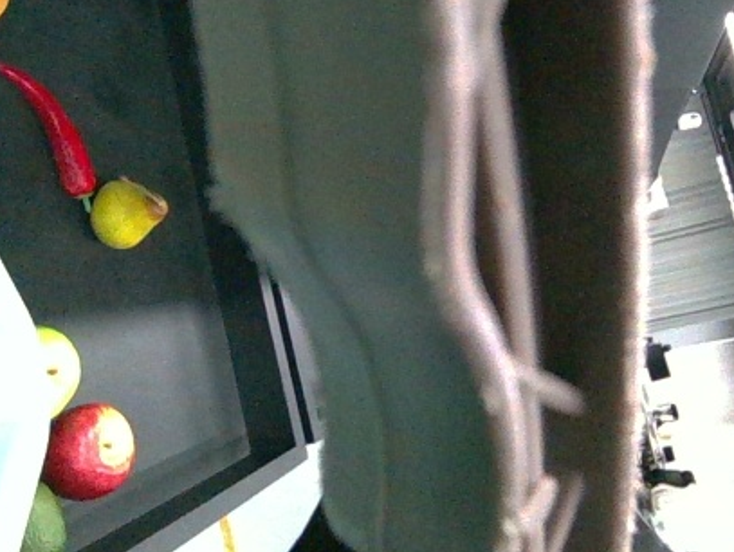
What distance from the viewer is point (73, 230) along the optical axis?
28.59 inches

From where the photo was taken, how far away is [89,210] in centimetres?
75.1

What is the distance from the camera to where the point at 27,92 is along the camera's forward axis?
693 mm

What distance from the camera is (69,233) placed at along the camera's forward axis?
2.361 feet
